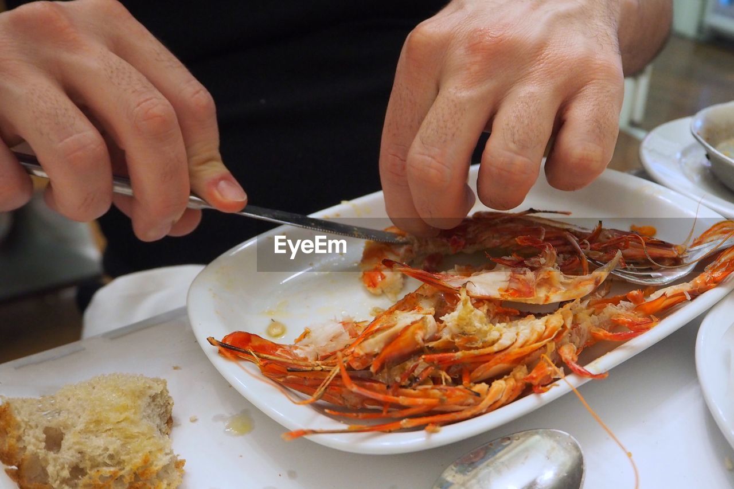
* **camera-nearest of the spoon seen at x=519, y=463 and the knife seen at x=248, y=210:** the spoon
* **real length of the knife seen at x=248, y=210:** 0.204 metres
